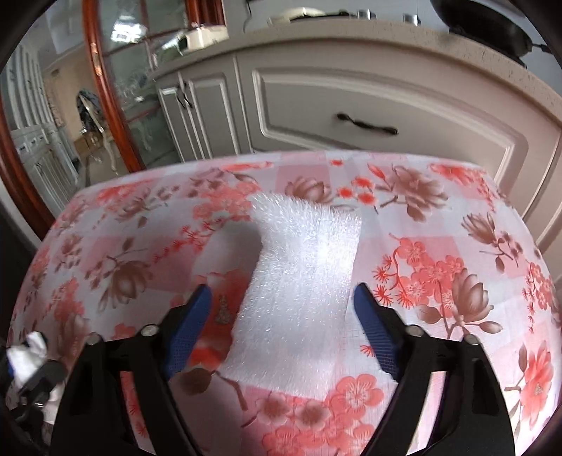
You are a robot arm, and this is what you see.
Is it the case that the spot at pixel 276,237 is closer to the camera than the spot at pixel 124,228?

Yep

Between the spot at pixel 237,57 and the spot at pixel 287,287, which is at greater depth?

spot at pixel 237,57

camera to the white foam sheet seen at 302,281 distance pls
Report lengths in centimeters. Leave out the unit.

10.4

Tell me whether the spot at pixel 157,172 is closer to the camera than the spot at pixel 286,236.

Nope

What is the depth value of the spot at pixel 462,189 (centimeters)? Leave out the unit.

19.7

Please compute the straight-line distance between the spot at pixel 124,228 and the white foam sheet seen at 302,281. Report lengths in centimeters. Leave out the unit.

22.1

